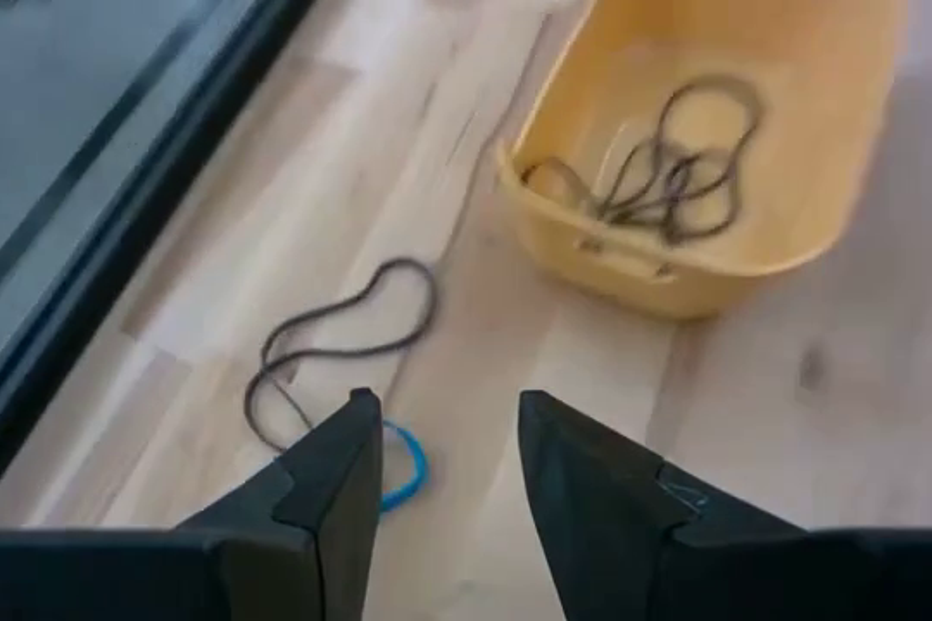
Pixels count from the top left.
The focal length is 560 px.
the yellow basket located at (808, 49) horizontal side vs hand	right
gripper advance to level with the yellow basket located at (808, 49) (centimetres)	15.5
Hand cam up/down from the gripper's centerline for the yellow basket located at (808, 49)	up
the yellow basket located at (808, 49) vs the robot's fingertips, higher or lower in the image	higher
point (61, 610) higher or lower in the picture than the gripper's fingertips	lower
